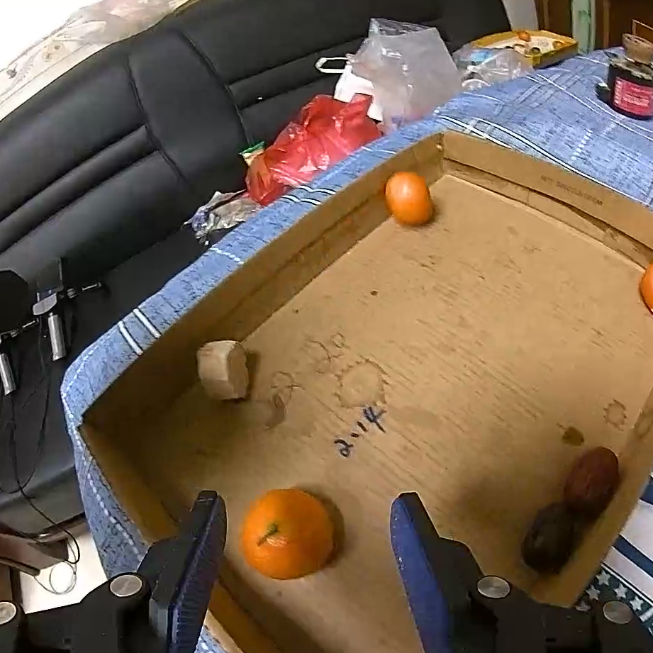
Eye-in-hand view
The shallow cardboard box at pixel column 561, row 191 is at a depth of 0.220 m.
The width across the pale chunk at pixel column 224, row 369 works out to 0.025 m.
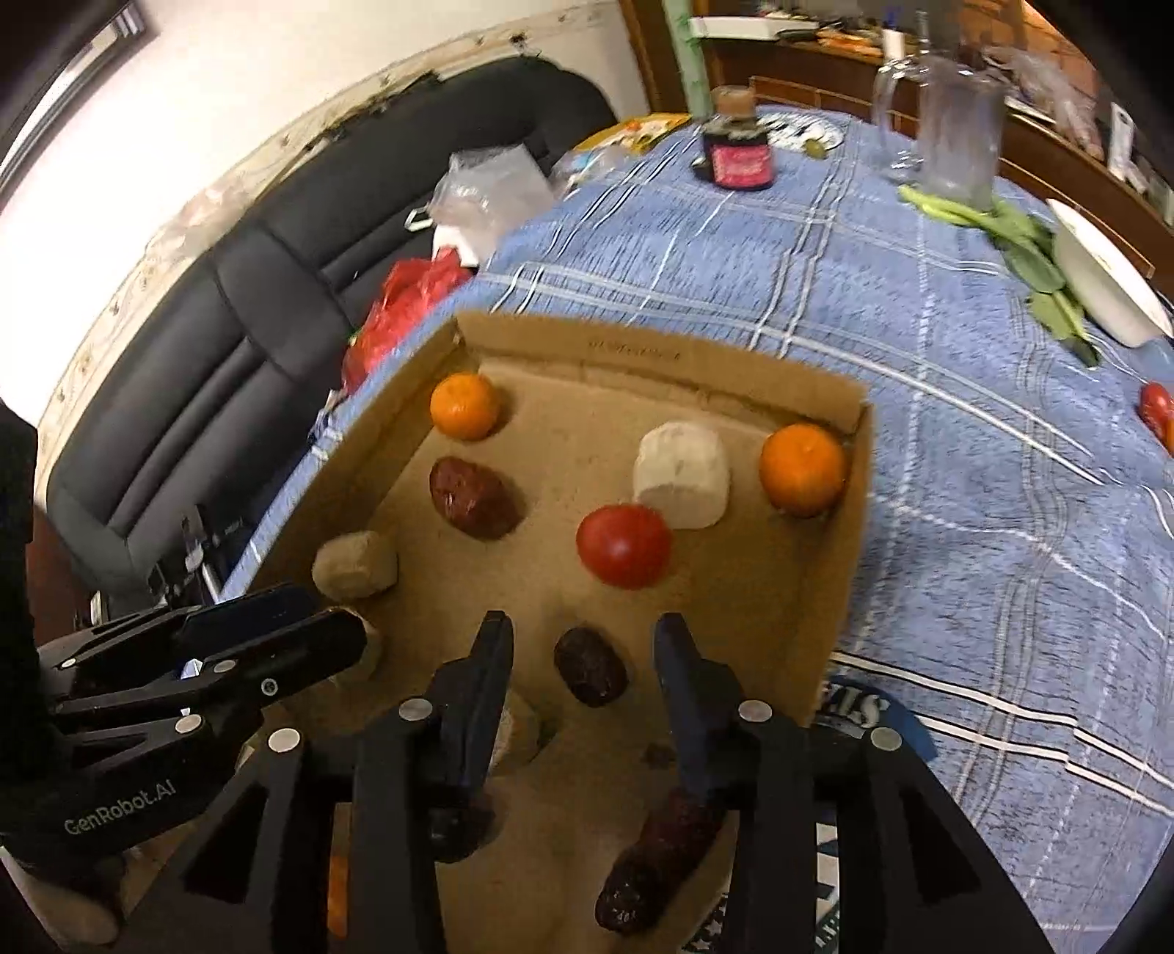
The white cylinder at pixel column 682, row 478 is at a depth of 0.144 m.
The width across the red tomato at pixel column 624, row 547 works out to 0.031 m.
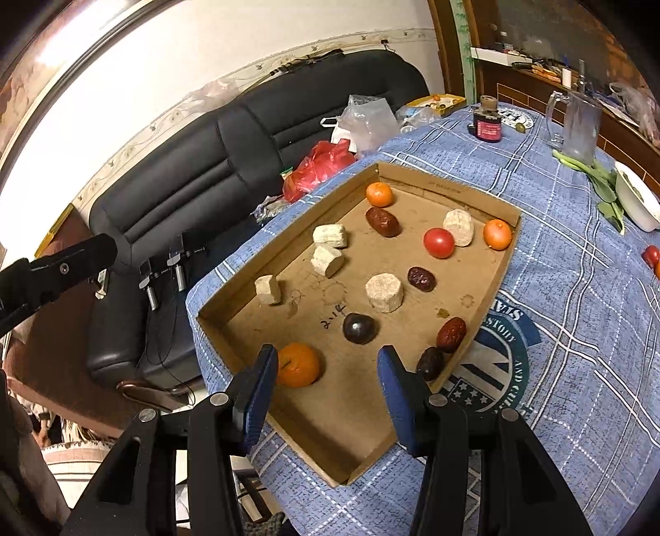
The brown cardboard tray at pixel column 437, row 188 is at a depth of 0.273 m.
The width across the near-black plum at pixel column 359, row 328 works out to 0.031 m.
